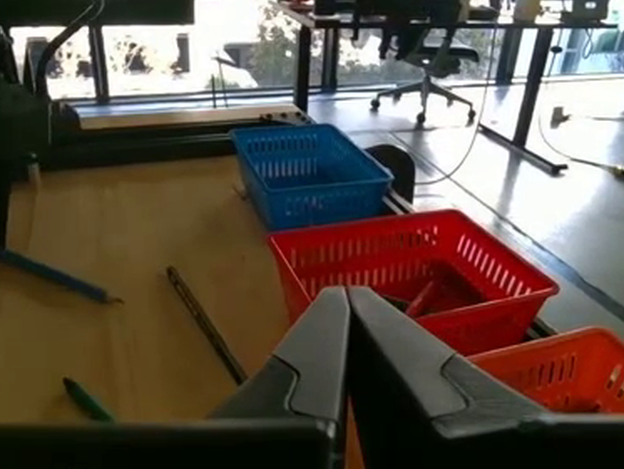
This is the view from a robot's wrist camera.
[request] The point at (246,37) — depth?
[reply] Estimated at 3.362m.
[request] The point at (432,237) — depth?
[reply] Estimated at 0.412m.
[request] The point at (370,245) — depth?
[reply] Estimated at 0.396m.
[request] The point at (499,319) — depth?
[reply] Estimated at 0.321m.
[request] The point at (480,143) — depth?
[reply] Estimated at 3.187m.
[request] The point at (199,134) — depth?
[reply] Estimated at 0.640m.
